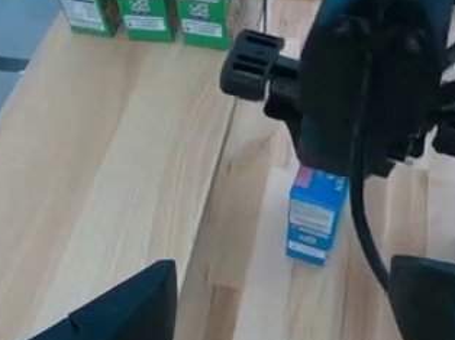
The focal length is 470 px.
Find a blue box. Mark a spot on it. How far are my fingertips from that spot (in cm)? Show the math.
Where the fingertips would meet: pixel (281, 280), depth: about 11.0 cm
Blue box: pixel (318, 188), depth: about 38.1 cm
Ahead = object depth - fingertip depth = 38.1 - 11.0 = 27.1 cm
Right of the fingertips: about 5.5 cm
Down from the fingertips: about -2.7 cm
Distance = sqrt(ahead^2 + right^2 + down^2) = sqrt(27.1^2 + 5.5^2 + (-2.7)^2) = 27.8 cm
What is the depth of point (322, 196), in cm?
37.8
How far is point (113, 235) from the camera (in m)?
0.335
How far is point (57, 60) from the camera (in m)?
0.427
